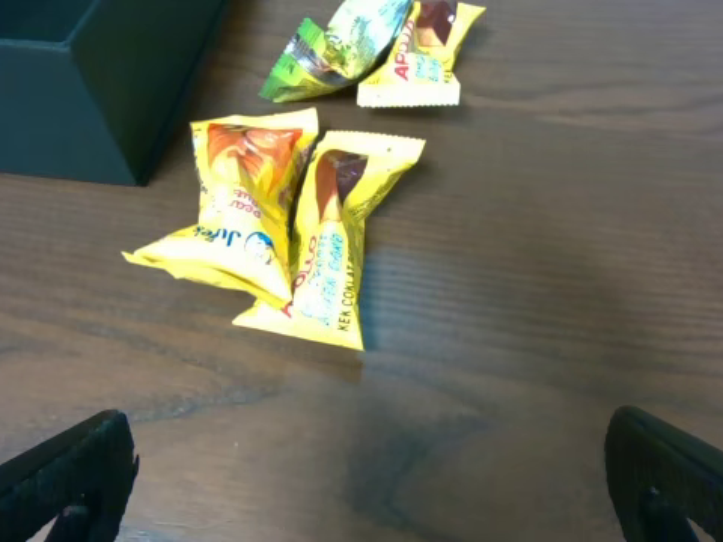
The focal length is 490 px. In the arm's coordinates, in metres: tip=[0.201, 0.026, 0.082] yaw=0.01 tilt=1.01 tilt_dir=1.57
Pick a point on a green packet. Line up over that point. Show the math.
Green packet: at (330, 54)
Going straight down, the gripper lands at: (354, 512)
Gap right in the image: about -0.017 m
Gap up in the image: about 0.214 m
Image right, in the arm's axes = (cos(yaw), sin(yaw)) = (cos(0.01), sin(0.01)) = (1.000, 0.010)
Image up, in the arm's axes = (-sin(yaw), cos(yaw)) = (-0.010, 1.000)
Move = gap right * image right + gap up * image up = -0.017 * (1.000, 0.010) + 0.214 * (-0.010, 1.000) = (-0.019, 0.214) m
Target = tip + move = (0.201, 0.026) + (-0.019, 0.214) = (0.182, 0.240) m
Length of the move = sqrt((-0.019)^2 + 0.214^2) = 0.215 m
Lined up before moving (within 0.02 m)? 0.215 >= 0.02, so no
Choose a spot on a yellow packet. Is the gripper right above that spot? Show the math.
Yellow packet: at (360, 163)
Going straight down, the gripper lands at: (354, 512)
Gap right in the image: about -0.001 m
Gap up in the image: about 0.138 m
Image right, in the arm's axes = (cos(yaw), sin(yaw)) = (cos(0.01), sin(0.01)) = (1.000, 0.010)
Image up, in the arm's axes = (-sin(yaw), cos(yaw)) = (-0.010, 1.000)
Move = gap right * image right + gap up * image up = -0.001 * (1.000, 0.010) + 0.138 * (-0.010, 1.000) = (-0.002, 0.138) m
Target = tip + move = (0.201, 0.026) + (-0.002, 0.138) = (0.199, 0.164) m
Length of the move = sqrt((-0.002)^2 + 0.138^2) = 0.138 m
Lined up (within 0.02 m)? 0.138 >= 0.02, so no
